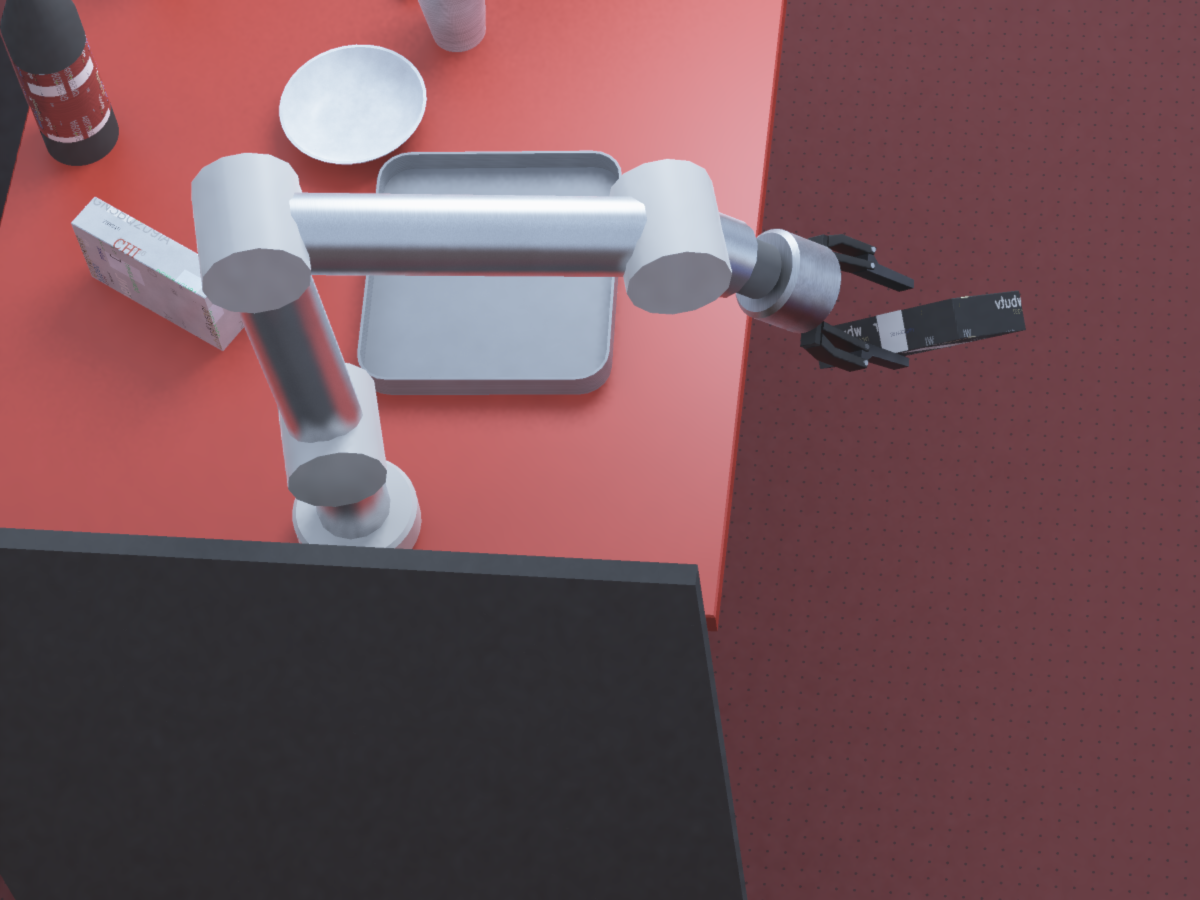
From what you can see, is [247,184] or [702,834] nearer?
[247,184]

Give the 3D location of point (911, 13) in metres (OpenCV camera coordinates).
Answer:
(0.418, -0.585, 4.604)

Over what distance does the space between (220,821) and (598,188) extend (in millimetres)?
726

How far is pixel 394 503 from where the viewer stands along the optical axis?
3170 mm

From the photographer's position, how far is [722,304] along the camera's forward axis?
129.59 inches

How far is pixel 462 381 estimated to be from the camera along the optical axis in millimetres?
3246

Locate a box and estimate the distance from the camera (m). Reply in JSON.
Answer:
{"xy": [940, 324], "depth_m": 2.992}

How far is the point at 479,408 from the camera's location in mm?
3257

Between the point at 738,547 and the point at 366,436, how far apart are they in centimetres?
124.1

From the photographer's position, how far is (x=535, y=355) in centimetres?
327.8

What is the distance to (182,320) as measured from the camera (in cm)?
332.1

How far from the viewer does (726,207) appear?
335.0 centimetres

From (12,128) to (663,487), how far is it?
153.0cm

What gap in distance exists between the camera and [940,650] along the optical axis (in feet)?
13.451

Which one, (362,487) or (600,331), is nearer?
(362,487)

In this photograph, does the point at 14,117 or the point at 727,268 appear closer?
the point at 727,268

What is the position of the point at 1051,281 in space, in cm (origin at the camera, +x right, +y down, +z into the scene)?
(57.3, -21.4, 435.9)

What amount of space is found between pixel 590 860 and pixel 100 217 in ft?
2.575
